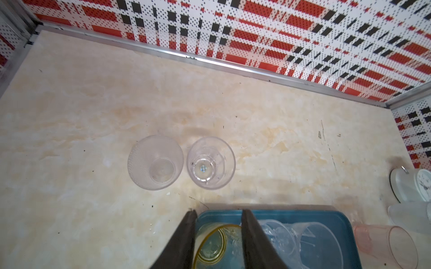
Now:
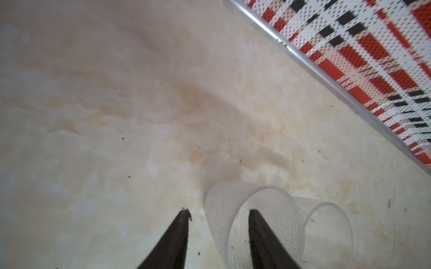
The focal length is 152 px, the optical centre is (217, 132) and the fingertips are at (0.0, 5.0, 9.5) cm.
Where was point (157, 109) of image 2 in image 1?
[102, 128]
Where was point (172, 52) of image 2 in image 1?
[105, 92]
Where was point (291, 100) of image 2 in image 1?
[202, 91]
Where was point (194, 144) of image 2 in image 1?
[133, 140]
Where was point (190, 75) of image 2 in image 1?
[120, 101]
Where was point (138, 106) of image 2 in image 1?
[90, 130]
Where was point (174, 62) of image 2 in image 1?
[108, 97]
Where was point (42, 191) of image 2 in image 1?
[42, 192]
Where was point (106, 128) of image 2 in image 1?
[72, 148]
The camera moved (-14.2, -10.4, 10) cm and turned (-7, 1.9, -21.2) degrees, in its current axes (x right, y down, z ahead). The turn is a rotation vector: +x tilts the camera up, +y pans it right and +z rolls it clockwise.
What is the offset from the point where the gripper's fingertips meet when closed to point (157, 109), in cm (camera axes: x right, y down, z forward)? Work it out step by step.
In image 1: (102, 128)
Lens distortion: small
With the camera's turn undone = (102, 128) rotated by (7, -1.9, 21.2) degrees = (104, 65)
Disparity in x = 104 − 157 = -53 px
Pixels from centre = 104 − 217 = -113 px
Depth = (focal length × move right − pixels from centre × move ahead) ÷ disparity = (152 × (-14.2) − (-113) × 10) ÷ (-53) = (-2158.4 − (-1130)) ÷ (-53) = -1028.4 ÷ (-53) = 19.4 cm
Right of the camera = (x − centre x) × depth ÷ focal length = (157 − 217) × 19.4 ÷ 152 = -7.7 cm
Down from the camera = (y − centre y) × depth ÷ focal length = (109 − 132) × 19.4 ÷ 152 = -2.9 cm
From the fingertips = (right, down, depth) − fingertips = (-7.7, -2.9, 19.4) − (0.0, 5.0, 9.5) = (-7.7, -7.9, 9.9) cm
If I closed now, would that point be between the fingertips? no
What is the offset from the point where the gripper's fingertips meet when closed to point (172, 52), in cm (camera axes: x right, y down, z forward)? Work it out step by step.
In image 1: (105, 92)
Lens distortion: small
With the camera's turn undone = (105, 92) rotated by (7, -1.9, 21.2) degrees = (118, 28)
Disparity in x = 118 − 172 = -54 px
Pixels from centre = 118 − 217 = -99 px
Depth = (focal length × move right − pixels from centre × move ahead) ÷ disparity = (152 × (-14.2) − (-99) × 10) ÷ (-54) = (-2158.4 − (-990)) ÷ (-54) = -1168.4 ÷ (-54) = 21.6 cm
Right of the camera ≈ -6.5 cm
Down from the camera ≈ -10.8 cm
From the fingertips = (right, down, depth) − fingertips = (-6.5, -10.8, 21.6) − (0.0, 5.0, 9.5) = (-6.5, -15.8, 12.1) cm
If I closed now, would that point be between the fingertips? no
